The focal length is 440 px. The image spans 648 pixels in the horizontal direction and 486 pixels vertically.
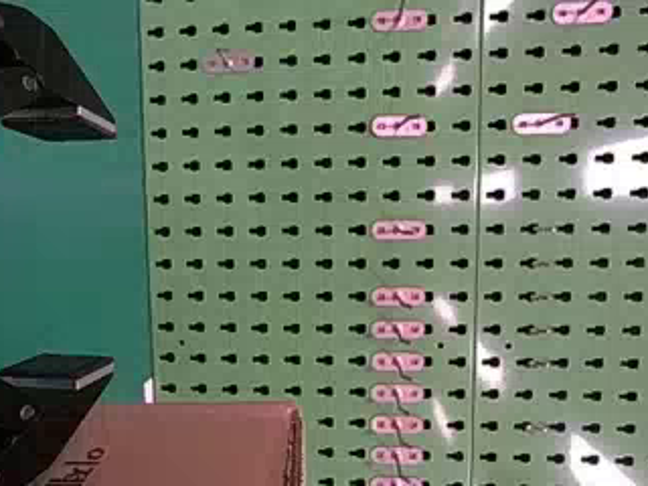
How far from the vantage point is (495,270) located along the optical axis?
2.305ft

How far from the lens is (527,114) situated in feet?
2.233

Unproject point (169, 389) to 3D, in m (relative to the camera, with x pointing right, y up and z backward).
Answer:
(-0.271, -0.256, -0.746)

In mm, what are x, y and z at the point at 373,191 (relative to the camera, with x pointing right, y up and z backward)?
(77, 81, -694)

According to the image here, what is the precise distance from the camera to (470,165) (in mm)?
687

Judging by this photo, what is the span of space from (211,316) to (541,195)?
559 mm

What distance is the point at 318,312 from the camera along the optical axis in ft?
2.340

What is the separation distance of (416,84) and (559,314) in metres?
0.430

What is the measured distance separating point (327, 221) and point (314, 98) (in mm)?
195

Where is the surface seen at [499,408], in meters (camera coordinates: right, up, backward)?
(0.300, -0.284, -0.761)

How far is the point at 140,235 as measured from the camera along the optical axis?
0.718m

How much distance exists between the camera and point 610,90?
69.7 cm

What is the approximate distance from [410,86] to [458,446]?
0.617 meters

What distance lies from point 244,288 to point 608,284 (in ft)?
1.898

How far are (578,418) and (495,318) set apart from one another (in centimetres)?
24.3

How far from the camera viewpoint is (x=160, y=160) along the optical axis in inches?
27.64

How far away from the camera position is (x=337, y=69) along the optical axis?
0.684 meters

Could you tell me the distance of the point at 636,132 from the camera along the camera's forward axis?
0.677 meters
